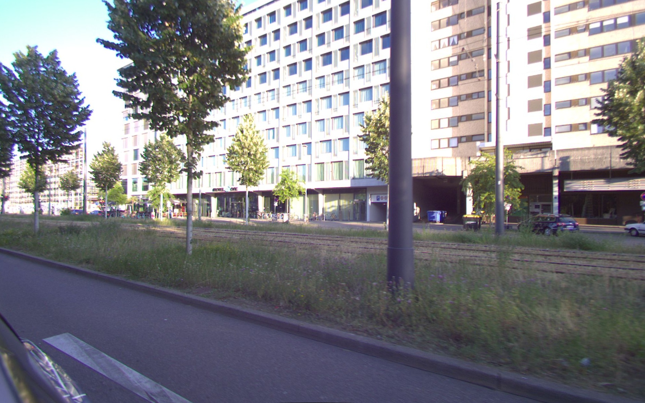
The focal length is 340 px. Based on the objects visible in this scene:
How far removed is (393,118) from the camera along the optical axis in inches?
184

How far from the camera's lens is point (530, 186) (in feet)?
117

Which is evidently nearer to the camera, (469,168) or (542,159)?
(542,159)

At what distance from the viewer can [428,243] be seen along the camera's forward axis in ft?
41.3

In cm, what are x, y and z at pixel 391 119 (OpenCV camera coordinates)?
(103, -110, 465)

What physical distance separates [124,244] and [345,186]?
32.3 metres

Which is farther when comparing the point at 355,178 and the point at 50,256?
the point at 355,178

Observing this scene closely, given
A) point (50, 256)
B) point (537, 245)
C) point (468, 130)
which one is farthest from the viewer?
point (468, 130)

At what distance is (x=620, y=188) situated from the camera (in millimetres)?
27536

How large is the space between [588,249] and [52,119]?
786 inches

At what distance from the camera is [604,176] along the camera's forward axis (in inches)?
1270

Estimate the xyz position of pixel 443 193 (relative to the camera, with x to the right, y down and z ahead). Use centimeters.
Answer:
(2014, -106, 5356)

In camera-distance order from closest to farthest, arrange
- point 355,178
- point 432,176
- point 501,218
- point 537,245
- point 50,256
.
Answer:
point 50,256 < point 537,245 < point 501,218 < point 432,176 < point 355,178

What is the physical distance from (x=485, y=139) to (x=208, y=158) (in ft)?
141

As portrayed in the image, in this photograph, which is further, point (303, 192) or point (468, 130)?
point (468, 130)

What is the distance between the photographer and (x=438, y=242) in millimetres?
13308

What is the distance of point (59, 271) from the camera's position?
744cm

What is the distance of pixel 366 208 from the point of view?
42376 mm

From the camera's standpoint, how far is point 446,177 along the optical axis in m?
38.8

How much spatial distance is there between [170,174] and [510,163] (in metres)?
26.9

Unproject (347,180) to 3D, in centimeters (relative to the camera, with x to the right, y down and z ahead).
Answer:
(369, -246, 4166)

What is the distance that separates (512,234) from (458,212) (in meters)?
34.1

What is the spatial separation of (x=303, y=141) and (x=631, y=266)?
4006cm
